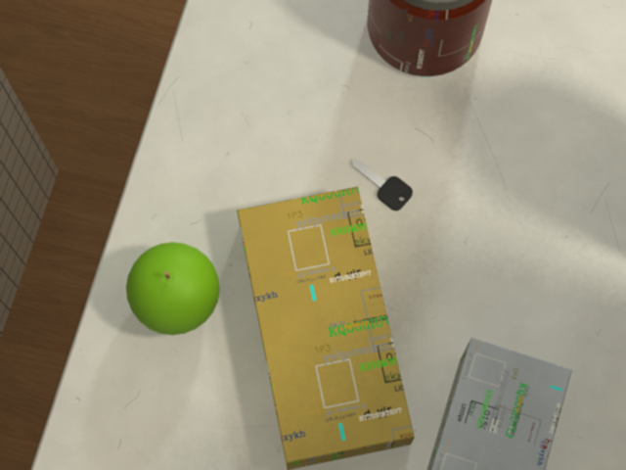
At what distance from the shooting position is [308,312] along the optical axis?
86.2cm

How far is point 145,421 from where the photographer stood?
87.8cm

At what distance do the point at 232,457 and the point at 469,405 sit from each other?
0.17 meters

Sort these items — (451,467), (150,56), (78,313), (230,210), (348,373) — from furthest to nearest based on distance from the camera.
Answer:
(150,56) > (78,313) > (230,210) > (348,373) > (451,467)

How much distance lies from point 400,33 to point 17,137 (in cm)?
88.4

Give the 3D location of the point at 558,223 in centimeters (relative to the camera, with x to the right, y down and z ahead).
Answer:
(17.6, -0.8, 91.8)

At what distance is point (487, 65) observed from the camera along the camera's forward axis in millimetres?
955

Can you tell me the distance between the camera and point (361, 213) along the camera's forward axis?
883 millimetres

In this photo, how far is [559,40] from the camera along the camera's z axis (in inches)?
37.83

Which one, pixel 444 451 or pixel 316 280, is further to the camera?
pixel 316 280

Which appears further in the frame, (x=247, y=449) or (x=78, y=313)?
(x=78, y=313)

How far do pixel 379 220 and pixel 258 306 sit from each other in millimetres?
117

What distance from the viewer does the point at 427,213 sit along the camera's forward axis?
921mm

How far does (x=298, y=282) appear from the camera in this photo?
86.9 cm

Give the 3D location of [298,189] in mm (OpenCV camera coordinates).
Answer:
(-10, -33, 927)

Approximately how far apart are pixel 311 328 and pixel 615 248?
229mm

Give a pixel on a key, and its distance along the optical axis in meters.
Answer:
[386, 187], 0.923 meters

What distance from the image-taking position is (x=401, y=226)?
0.92 m
